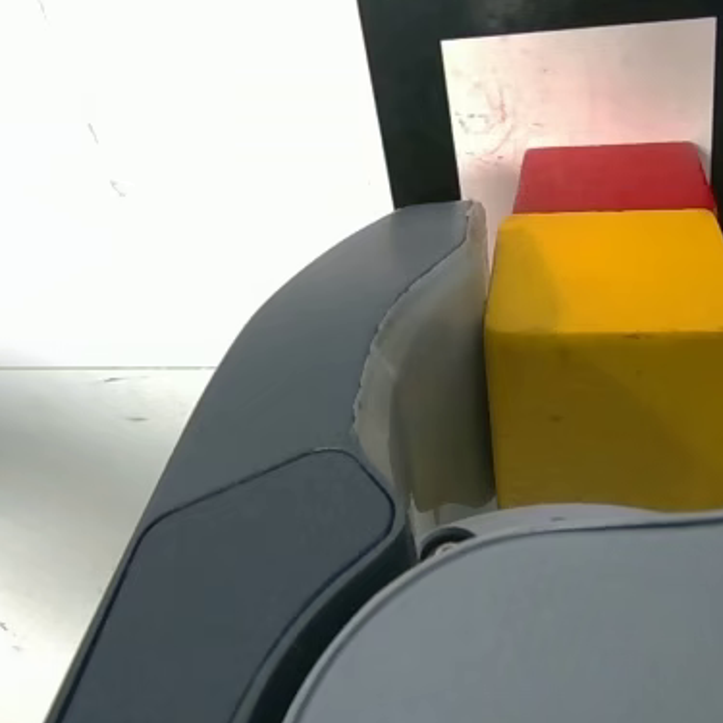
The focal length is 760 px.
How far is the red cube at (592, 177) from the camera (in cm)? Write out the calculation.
True size ≈ 4.1 cm
Edges: (519, 179), (706, 176)
Apparent size = sqrt((706 - 519)^2 + (179 - 176)^2) = 187 px
Distance from the camera = focal length * true size / apparent size = 760 * 4.1 / 187 = 16.7 cm
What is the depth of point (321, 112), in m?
0.186
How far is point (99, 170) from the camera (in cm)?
20.2
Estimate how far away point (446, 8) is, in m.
0.169
